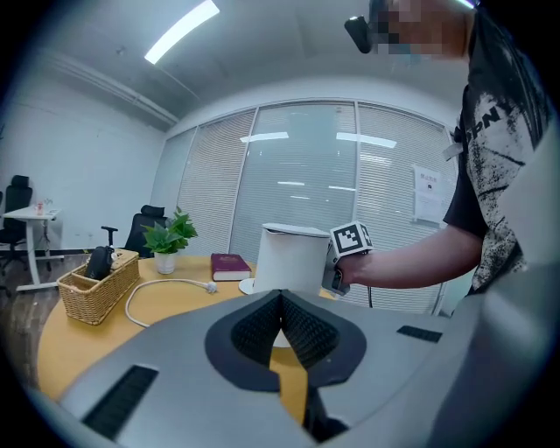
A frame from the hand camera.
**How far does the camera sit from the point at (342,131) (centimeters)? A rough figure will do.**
About 102 centimeters.

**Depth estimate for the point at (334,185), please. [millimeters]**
1037 millimeters from the camera.

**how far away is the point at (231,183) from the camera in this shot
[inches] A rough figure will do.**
It's roughly 54 inches from the lens.

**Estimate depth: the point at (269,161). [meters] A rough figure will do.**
1.23 meters from the camera.

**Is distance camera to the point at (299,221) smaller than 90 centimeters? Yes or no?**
no

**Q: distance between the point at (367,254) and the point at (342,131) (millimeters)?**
Around 1284 millimeters, point to point.

